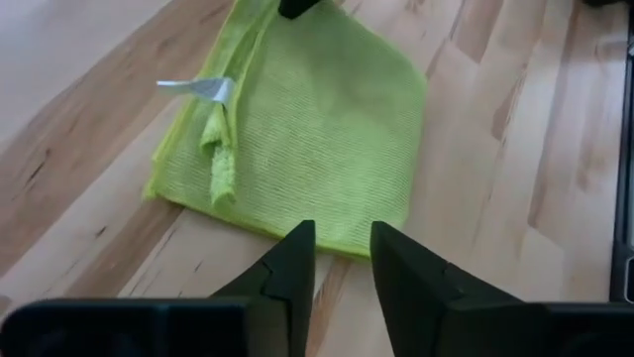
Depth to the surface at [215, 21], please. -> roughly 21.3 cm
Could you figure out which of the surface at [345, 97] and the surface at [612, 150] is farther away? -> the surface at [612, 150]
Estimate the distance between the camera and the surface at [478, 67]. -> roughly 29.1 cm
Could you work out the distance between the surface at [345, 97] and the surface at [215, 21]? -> roughly 10.1 cm
